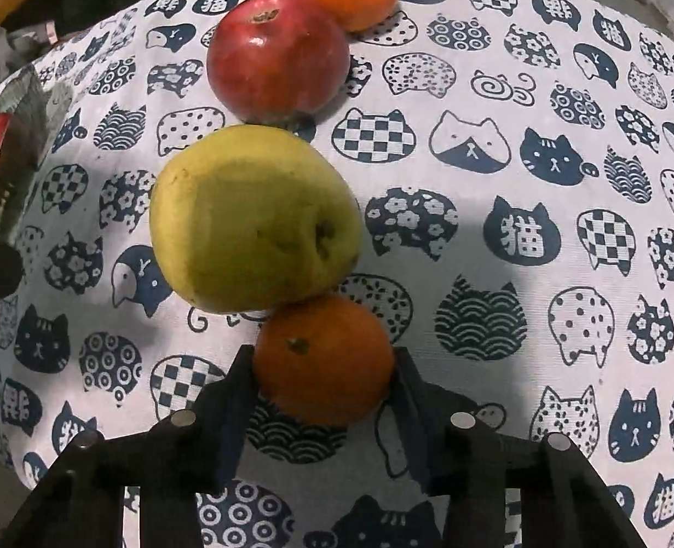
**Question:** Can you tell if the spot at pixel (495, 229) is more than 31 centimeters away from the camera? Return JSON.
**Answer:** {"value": false}

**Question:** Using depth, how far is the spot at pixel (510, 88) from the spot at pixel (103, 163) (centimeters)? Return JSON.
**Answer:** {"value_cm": 24.3}

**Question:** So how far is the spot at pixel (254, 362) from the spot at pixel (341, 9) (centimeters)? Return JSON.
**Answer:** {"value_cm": 17.6}

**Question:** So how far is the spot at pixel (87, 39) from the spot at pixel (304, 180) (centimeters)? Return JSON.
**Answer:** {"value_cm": 36.1}

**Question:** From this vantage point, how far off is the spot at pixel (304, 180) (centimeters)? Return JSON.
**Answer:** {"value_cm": 9.0}

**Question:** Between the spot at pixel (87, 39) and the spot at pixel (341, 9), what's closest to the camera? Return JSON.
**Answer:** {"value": "spot at pixel (341, 9)"}

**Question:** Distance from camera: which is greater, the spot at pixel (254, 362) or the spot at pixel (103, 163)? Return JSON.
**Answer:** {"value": "spot at pixel (103, 163)"}

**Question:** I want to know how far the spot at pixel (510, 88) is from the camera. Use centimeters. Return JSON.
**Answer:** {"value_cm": 15.5}

